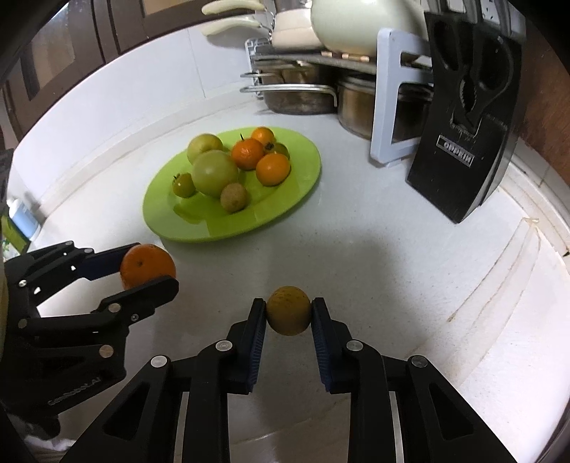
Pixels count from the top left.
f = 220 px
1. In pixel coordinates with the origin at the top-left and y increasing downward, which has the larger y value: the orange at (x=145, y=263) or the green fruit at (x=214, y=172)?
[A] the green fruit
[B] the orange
[B] the orange
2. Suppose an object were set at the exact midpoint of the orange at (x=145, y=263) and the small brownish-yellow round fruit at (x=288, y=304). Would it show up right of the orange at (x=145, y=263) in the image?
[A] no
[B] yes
[B] yes
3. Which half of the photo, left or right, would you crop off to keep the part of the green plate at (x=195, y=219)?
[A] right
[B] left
[A] right
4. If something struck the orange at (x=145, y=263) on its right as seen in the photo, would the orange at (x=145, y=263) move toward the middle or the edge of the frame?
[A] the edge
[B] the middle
[A] the edge
